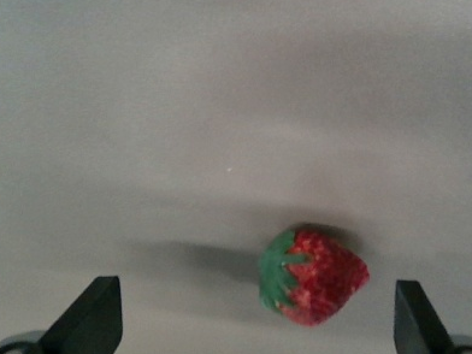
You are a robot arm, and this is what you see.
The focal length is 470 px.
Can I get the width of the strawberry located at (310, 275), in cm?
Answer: 3.1
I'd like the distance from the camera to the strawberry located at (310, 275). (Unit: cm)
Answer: 14.8
